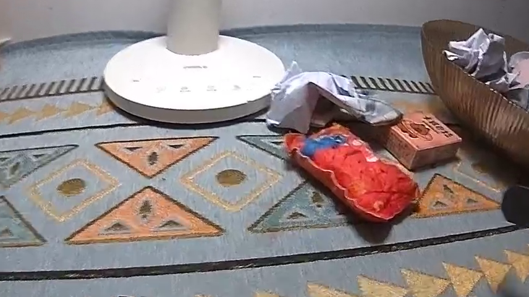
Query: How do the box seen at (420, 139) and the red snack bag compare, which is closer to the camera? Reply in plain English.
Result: The red snack bag, by the look of it.
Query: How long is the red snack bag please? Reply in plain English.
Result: close to 7.6 centimeters
